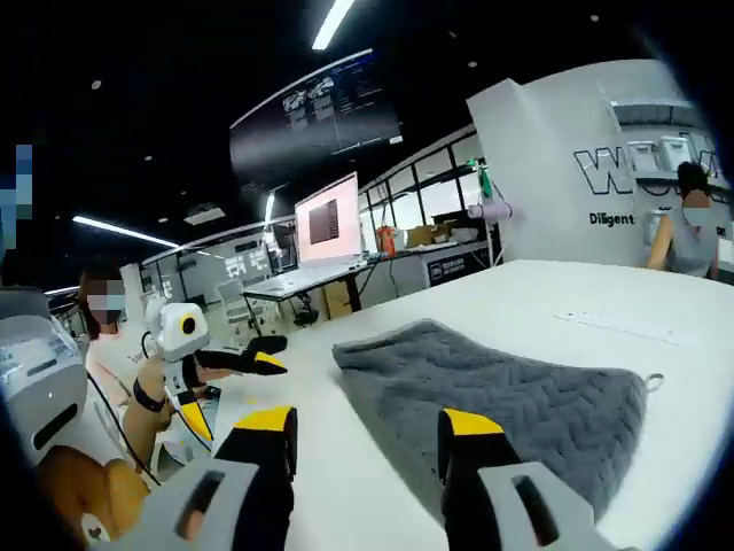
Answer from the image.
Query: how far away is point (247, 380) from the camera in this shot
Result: 39.5 centimeters
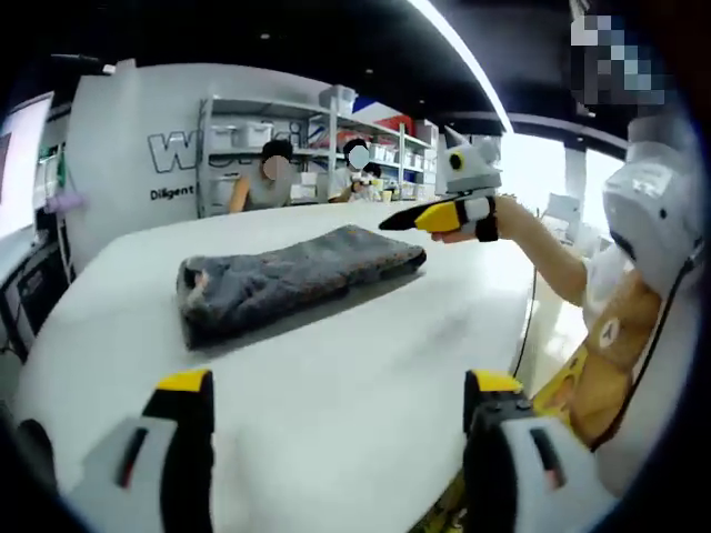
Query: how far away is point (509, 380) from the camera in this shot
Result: 8.3 centimeters
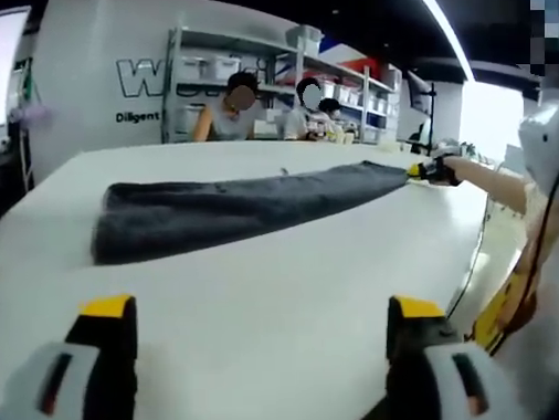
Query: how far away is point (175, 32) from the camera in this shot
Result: 207.3 centimeters
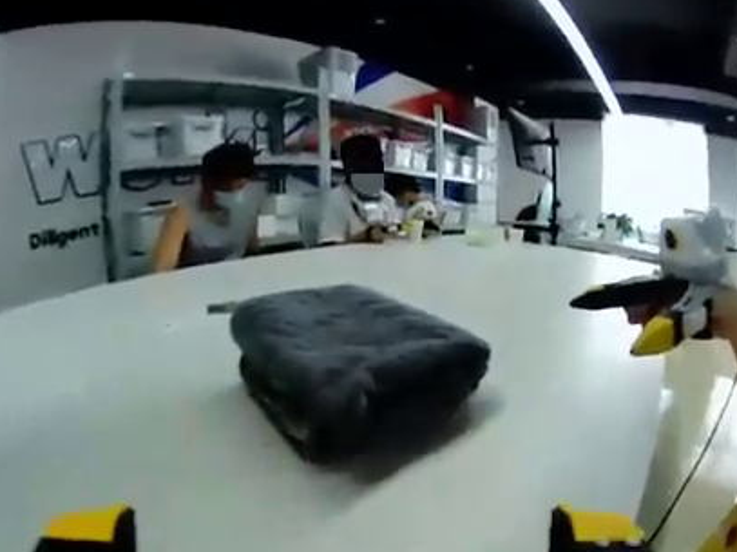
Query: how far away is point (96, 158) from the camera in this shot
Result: 225.3 centimeters
